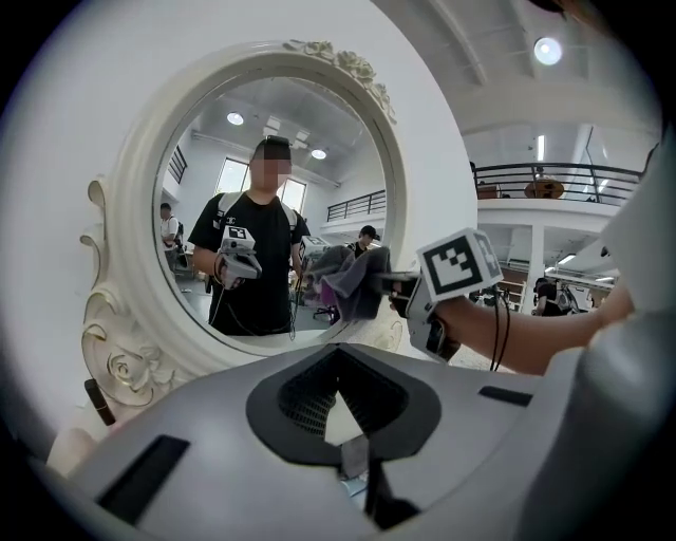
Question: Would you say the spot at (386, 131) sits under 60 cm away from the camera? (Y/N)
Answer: Y

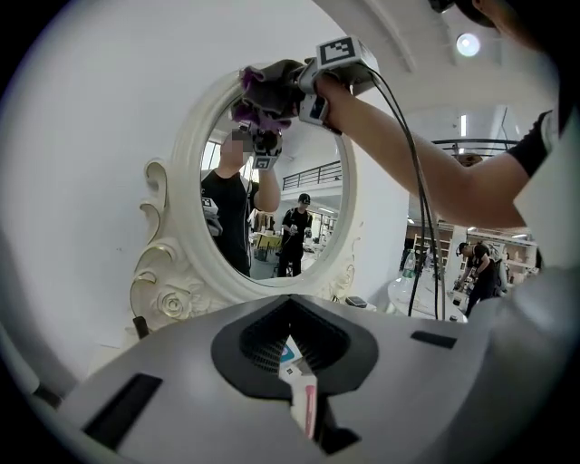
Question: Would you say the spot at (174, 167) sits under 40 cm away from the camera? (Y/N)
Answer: Y

